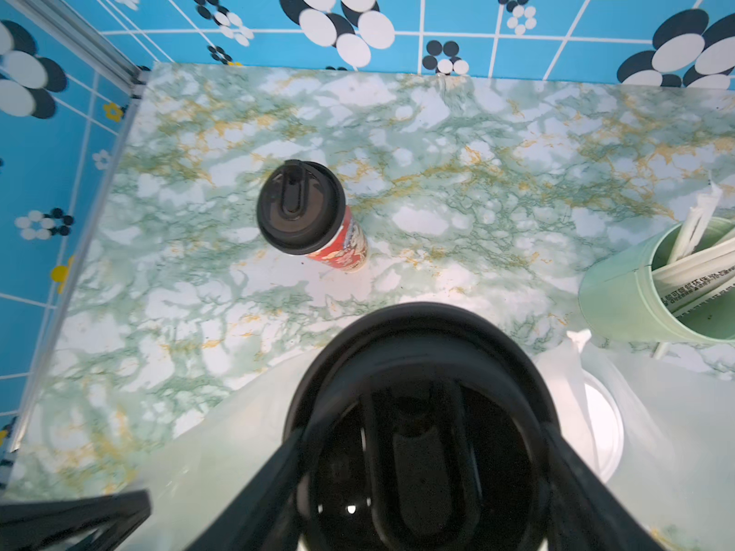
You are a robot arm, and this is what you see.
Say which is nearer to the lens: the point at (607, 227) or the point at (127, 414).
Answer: the point at (607, 227)
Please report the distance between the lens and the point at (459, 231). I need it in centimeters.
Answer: 44.4 cm
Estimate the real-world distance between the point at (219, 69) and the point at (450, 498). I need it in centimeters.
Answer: 72.6 cm
